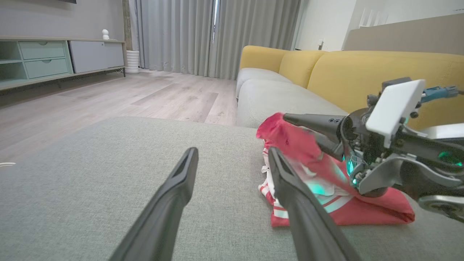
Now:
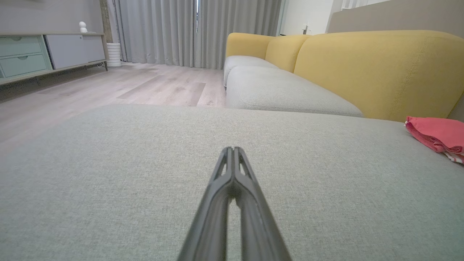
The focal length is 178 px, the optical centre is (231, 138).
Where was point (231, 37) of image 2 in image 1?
[246, 50]
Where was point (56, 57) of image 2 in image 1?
[77, 62]
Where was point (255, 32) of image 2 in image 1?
[270, 45]
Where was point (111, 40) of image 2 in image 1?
[130, 47]
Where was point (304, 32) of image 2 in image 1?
[320, 47]
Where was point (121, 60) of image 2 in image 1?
[139, 67]
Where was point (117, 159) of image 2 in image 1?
[118, 181]
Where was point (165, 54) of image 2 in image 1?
[181, 63]
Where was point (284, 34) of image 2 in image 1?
[299, 48]
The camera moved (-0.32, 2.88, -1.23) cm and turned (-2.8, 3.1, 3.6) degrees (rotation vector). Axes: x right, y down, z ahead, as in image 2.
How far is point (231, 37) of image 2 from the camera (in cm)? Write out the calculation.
Same point in image 1: (246, 50)
Lens distortion: small
Without the rotation = (246, 50) rotated by (2.8, -3.1, -3.6) degrees = (231, 39)
Parallax in y = 39 − 37 = 2 px, too small to triangulate
Depth ≈ 264.1 cm
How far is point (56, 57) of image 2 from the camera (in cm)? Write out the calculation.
Same point in image 1: (77, 62)
Lens distortion: too large to triangulate
Depth ≈ 165.2 cm
